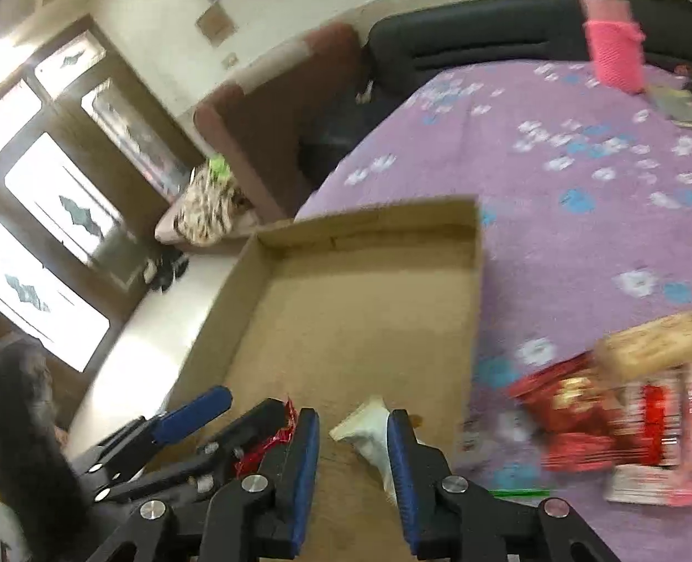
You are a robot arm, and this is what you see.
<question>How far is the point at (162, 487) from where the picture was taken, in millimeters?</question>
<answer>The camera is 103 mm from the point at (162, 487).</answer>
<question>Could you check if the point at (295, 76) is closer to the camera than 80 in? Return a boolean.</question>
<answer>true</answer>
